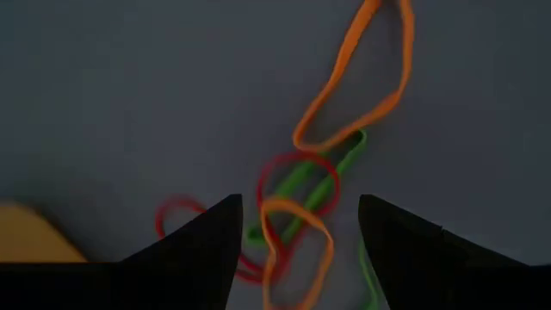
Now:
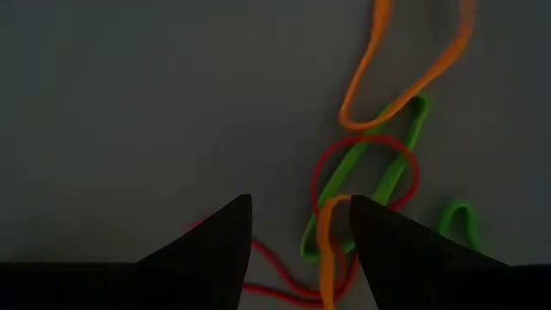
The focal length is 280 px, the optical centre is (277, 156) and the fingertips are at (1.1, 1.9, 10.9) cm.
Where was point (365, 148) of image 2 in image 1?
[308, 168]
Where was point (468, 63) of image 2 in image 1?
[403, 112]
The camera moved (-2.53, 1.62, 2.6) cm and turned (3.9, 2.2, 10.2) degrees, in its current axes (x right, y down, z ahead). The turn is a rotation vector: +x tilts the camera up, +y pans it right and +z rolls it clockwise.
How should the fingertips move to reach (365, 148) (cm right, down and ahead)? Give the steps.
Match in image 1: (308, 168)
Lens distortion: small
Without the rotation = (308, 168) rotated by (-3.9, -2.2, -10.2) degrees = (301, 182)
Shift in x = 301 − 365 = -64 px
Pixels from centre = 301 − 277 = 24 px
Depth = (focal length × move right − pixels from centre × move ahead) / shift = (280 × (-2.53) − 24 × 2.6) / (-64) = (-708.4 − 62.4) / (-64) = -770.8 / (-64) = 12.0 cm
Right of the camera = (x − centre x) × depth / focal length = (365 − 277) × 12.0 / 280 = 3.8 cm
Down from the camera = (y − centre y) × depth / focal length = (148 − 156) × 12.0 / 280 = -0.3 cm
From the fingertips = (right, down, depth) − fingertips = (3.8, -0.3, 12.0) − (1.1, 1.9, 10.9) = (2.7, -2.2, 1.1) cm
Between the fingers? no
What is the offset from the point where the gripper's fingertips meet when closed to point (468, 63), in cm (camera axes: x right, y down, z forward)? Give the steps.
Match in image 1: (403, 112)
Lens distortion: small
Without the rotation = (403, 112) rotated by (-3.9, -2.2, -10.2) degrees = (381, 112)
Shift in x = 381 − 468 = -87 px
Pixels from centre = 381 − 277 = 104 px
Depth = (focal length × move right − pixels from centre × move ahead) / shift = (280 × (-2.53) − 104 × 2.6) / (-87) = (-708.4 − 270.4) / (-87) = -978.8 / (-87) = 11.3 cm
Right of the camera = (x − centre x) × depth / focal length = (468 − 277) × 11.3 / 280 = 7.7 cm
Down from the camera = (y − centre y) × depth / focal length = (63 − 156) × 11.3 / 280 = -3.8 cm
From the fingertips = (right, down, depth) − fingertips = (7.7, -3.8, 11.3) − (1.1, 1.9, 10.9) = (6.6, -5.7, 0.4) cm
Between the fingers? no
